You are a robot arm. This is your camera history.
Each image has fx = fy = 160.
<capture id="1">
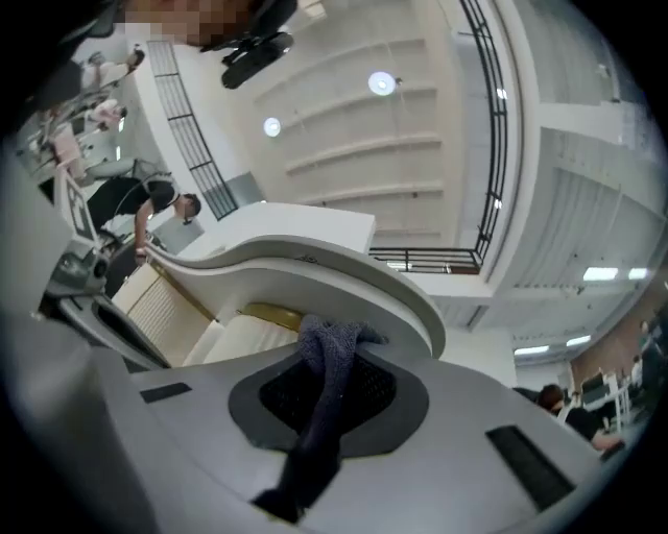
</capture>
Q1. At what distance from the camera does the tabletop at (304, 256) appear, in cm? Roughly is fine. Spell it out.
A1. Twelve centimetres

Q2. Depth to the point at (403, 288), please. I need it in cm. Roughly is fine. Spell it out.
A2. Eleven centimetres

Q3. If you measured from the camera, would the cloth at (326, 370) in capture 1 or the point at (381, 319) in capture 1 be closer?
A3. The cloth at (326, 370) in capture 1

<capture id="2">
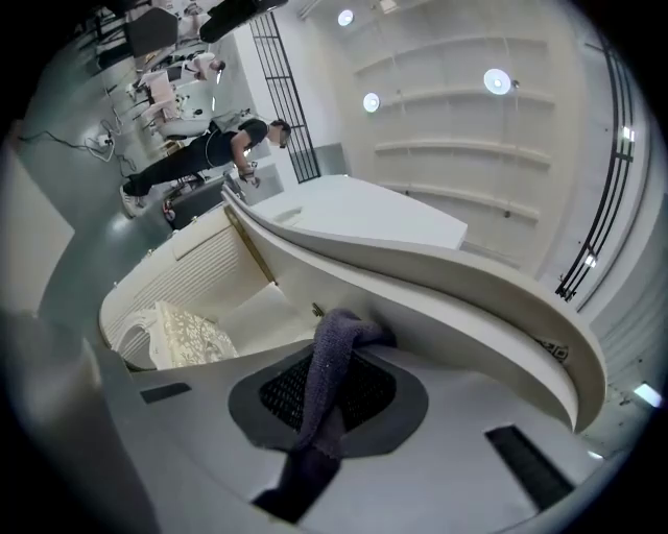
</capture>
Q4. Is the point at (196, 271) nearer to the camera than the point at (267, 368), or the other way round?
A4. The point at (267, 368)

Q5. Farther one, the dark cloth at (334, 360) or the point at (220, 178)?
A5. The point at (220, 178)

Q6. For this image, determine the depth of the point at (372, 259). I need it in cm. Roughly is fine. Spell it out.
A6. Nine centimetres

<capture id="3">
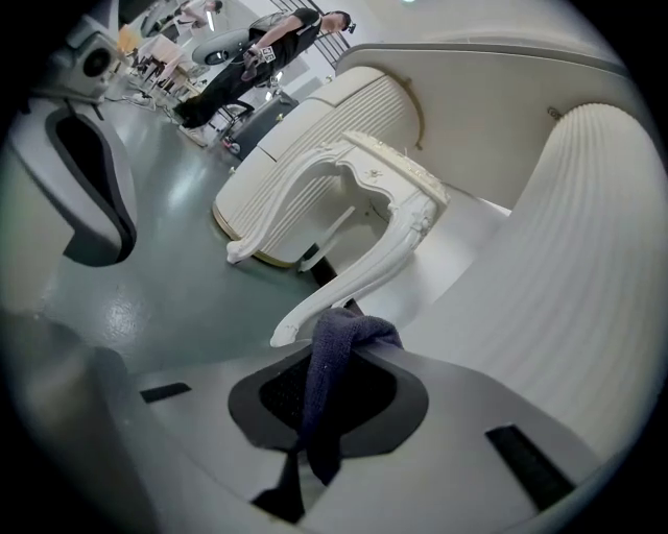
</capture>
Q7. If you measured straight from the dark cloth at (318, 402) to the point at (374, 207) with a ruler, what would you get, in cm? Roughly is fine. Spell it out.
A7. Fifty-seven centimetres

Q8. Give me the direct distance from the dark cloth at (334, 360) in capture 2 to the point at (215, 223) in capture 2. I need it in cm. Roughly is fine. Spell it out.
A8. Sixty centimetres

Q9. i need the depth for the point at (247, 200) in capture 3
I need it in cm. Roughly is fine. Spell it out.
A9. Thirty-nine centimetres

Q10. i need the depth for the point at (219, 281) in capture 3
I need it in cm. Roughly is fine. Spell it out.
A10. Twenty-nine centimetres

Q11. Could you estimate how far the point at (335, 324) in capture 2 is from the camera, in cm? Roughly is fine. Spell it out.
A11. Nine centimetres

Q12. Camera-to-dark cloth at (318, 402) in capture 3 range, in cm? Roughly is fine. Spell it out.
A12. Seven centimetres

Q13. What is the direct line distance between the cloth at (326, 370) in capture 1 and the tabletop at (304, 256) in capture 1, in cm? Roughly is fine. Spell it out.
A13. Eight centimetres

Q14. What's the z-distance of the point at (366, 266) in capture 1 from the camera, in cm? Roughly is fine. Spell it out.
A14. Eleven centimetres

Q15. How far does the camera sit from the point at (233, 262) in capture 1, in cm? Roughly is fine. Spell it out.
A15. Seventeen centimetres

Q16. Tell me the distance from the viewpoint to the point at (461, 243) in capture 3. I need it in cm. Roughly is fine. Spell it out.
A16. Forty-six centimetres

